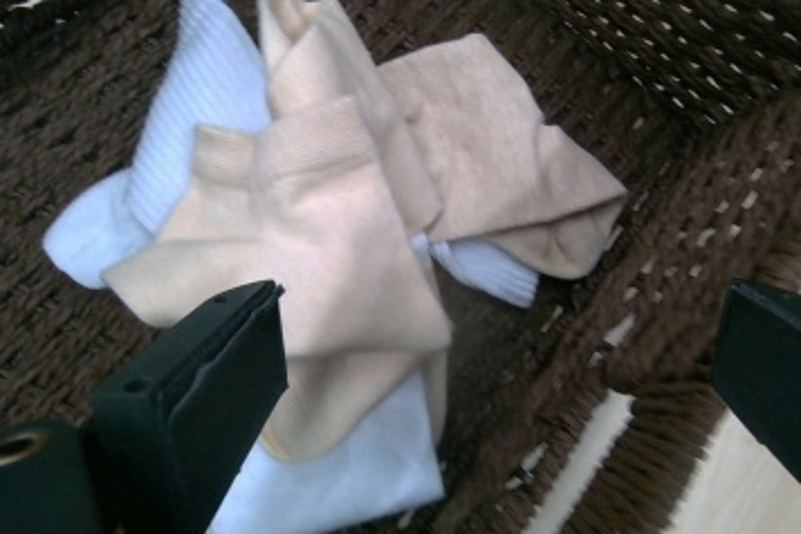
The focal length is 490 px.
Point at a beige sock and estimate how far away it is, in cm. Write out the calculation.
Pixel: (530, 194)
Edges: (389, 63), (582, 272)
Size in the image = sqrt((582 - 389)^2 + (272 - 63)^2) = 284 px
Real size: about 11.8 cm
Depth = focal length * real size / size in the image = 490 * 11.8 / 284 = 20.4 cm
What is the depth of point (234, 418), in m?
0.074
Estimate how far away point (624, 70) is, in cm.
24.0
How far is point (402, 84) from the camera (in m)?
0.200
